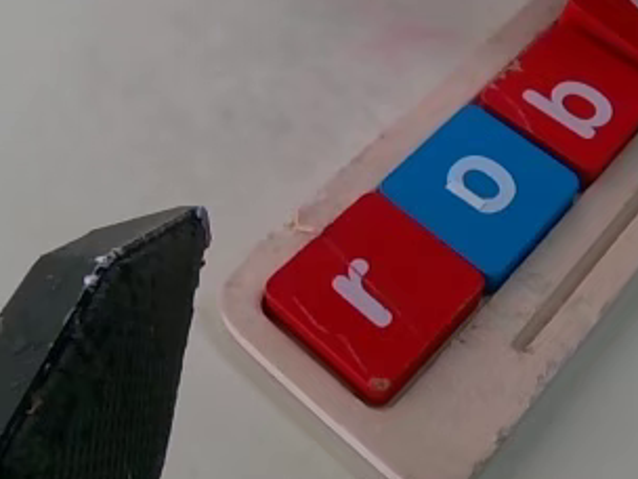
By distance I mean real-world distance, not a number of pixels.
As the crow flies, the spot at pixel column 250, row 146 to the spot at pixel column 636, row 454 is 0.102 m.
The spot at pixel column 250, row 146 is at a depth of 0.185 m.
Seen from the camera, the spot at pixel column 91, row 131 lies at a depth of 0.188 m.
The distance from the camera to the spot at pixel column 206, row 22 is 0.203 m.
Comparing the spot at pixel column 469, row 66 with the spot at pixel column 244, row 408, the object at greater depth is the spot at pixel column 469, row 66.
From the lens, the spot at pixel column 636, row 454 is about 0.149 m away.
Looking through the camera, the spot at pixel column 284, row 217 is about 0.175 m away.
